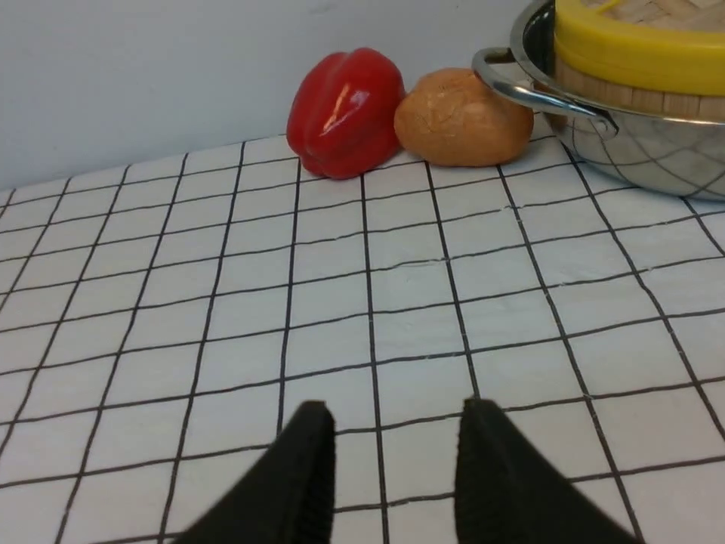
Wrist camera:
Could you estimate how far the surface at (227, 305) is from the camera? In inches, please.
15.2 in.

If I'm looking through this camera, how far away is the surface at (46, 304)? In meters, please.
0.420 m.

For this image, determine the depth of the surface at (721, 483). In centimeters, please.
25.0 cm.

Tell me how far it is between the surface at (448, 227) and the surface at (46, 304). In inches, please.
9.7 in.

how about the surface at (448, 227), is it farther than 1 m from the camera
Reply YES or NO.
NO.

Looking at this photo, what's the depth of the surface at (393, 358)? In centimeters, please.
33.0 cm.

